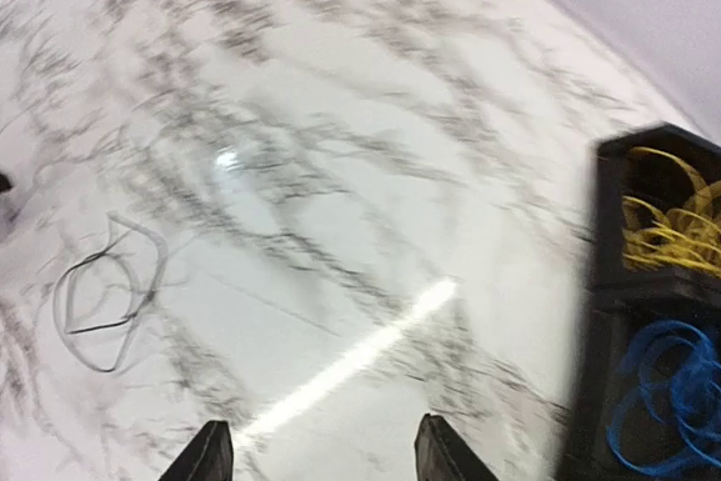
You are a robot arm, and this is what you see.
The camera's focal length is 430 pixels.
Query: If the camera pans steadily, which direction, right or left, keeps the yellow coil at (686, 238) in view the longest?
Result: right
Query: If the yellow coil at (686, 238) were pushed to the left in the image, would it end up nearer the photo's centre?
Result: yes
